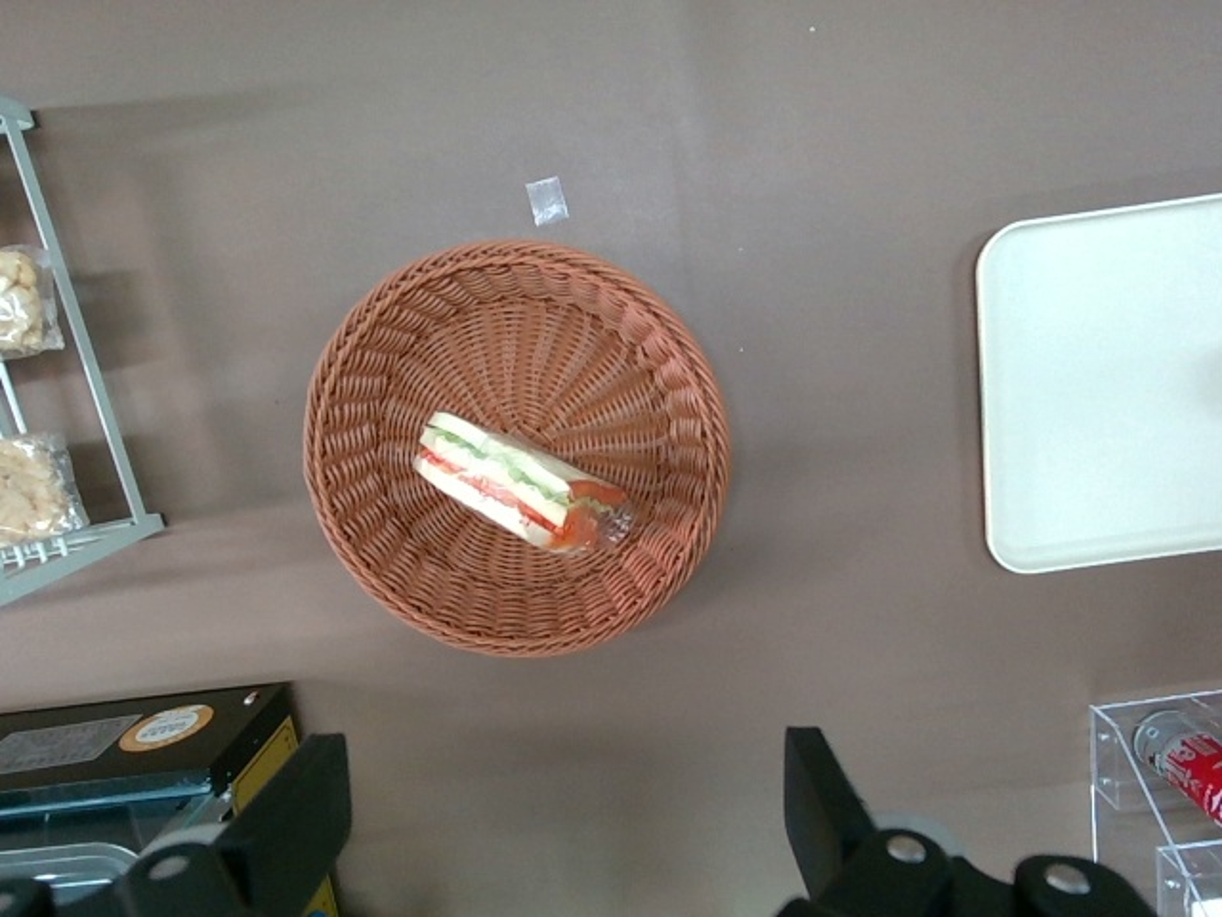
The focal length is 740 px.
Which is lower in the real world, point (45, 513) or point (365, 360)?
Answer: point (365, 360)
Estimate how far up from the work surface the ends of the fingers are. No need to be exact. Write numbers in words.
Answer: sixteen inches
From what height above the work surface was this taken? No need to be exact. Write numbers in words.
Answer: twenty-two inches
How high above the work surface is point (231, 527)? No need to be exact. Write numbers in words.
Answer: zero inches
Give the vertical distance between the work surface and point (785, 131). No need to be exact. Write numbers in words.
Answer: zero inches
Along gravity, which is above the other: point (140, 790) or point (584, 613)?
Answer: point (140, 790)
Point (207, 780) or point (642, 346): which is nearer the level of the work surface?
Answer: point (642, 346)
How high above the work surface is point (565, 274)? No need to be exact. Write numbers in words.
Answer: two inches
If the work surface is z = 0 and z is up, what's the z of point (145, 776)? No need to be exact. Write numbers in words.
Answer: five inches
